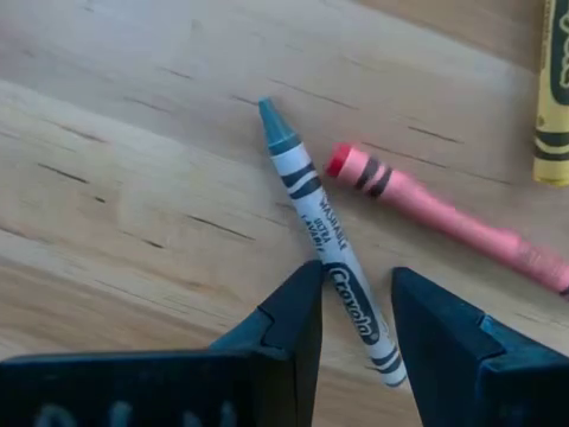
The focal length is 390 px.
Camera view: the yellow crayon near (561, 176) left or right of the gripper?
Going by the photo, right.

How far above or below the gripper's pointing line does the red crayon near (355, 167) sit in the in-hand camera? I need it in meters.
0.03 metres up in the tool frame.

Using the camera on my hand, how far up or down is the yellow crayon near (561, 176) from where I point? I need it in meters.
The yellow crayon near (561, 176) is 0.03 metres up.

